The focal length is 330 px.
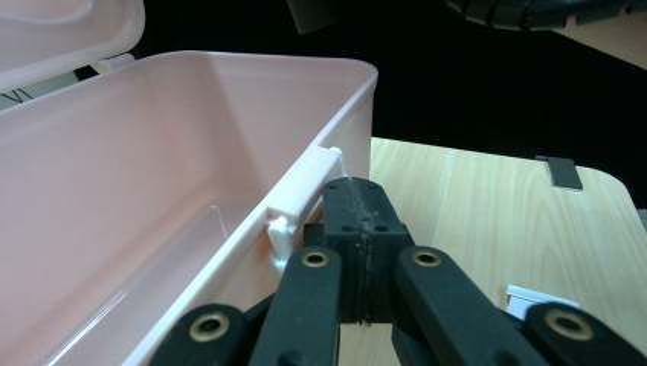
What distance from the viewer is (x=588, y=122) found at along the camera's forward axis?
641 millimetres

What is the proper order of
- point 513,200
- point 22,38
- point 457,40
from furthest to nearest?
point 457,40, point 513,200, point 22,38

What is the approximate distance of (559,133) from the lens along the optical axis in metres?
0.671

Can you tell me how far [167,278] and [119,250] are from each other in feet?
0.122

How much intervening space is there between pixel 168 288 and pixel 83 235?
0.061 metres

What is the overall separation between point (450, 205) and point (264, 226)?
0.749 ft

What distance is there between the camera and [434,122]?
783mm

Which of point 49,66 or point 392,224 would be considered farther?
point 49,66

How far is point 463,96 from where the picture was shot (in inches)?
28.30

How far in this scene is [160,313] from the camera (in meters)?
0.205

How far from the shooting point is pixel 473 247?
23.7cm

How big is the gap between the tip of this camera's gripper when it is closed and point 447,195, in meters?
0.194

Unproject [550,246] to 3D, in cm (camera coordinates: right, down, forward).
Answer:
(16.0, 4.5, 23.2)

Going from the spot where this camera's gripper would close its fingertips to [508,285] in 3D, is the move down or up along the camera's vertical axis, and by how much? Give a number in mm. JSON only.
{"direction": "down", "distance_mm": 55}

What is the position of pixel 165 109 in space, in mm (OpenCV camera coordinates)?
(-114, -53, 238)

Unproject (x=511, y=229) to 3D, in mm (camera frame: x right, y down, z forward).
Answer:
(141, 35, 246)

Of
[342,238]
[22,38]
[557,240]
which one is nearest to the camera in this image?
[342,238]

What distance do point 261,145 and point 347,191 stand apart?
6.39 inches

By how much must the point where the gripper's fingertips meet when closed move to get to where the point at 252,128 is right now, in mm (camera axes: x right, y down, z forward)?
(-60, -46, 124)

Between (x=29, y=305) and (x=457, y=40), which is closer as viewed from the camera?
(x=29, y=305)

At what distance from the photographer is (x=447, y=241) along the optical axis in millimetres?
243

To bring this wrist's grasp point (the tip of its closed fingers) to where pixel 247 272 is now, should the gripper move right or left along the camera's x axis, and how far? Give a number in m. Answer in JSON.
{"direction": "left", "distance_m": 0.027}

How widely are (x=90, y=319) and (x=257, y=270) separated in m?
0.187

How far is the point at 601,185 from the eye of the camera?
27.8cm

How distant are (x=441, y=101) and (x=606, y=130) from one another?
0.313 metres

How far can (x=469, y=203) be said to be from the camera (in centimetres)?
27.3

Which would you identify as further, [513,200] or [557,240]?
[513,200]
